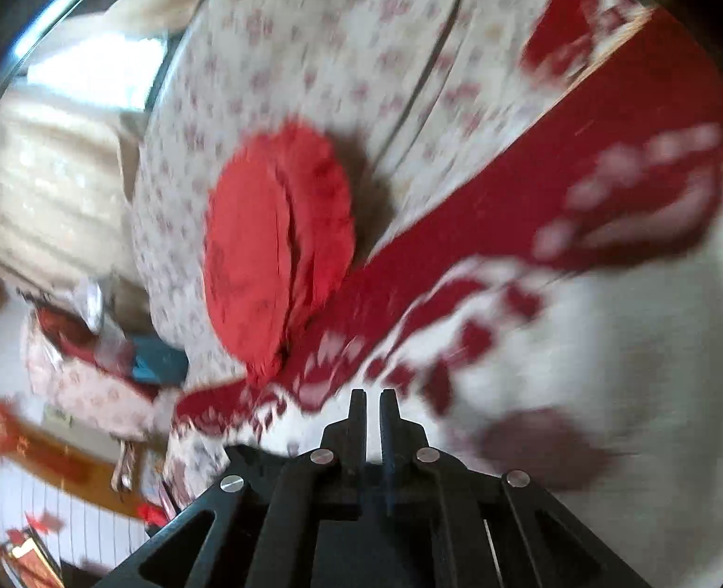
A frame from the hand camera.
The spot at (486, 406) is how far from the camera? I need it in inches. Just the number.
4.5
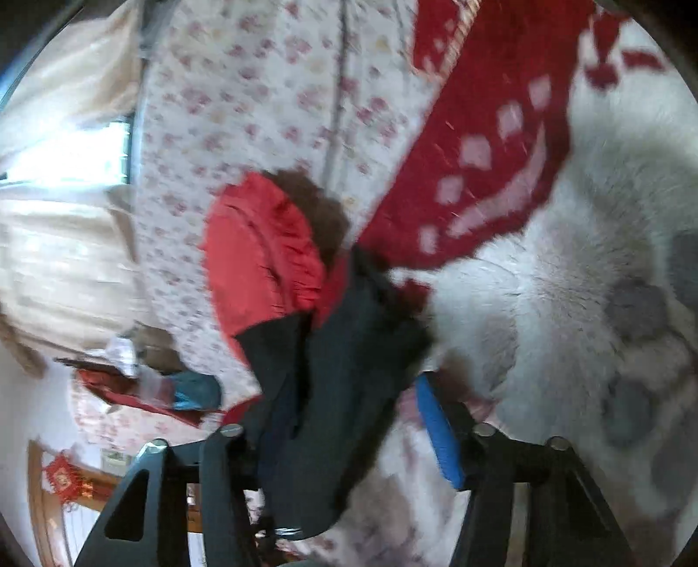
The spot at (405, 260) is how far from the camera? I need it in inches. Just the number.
6.4
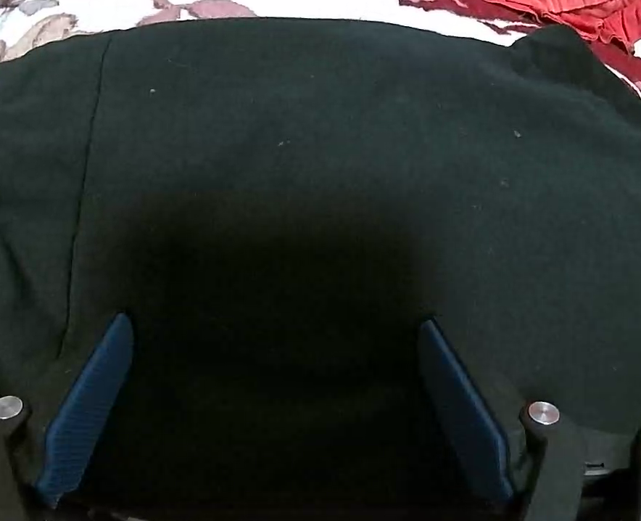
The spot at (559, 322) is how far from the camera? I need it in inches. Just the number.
4.9
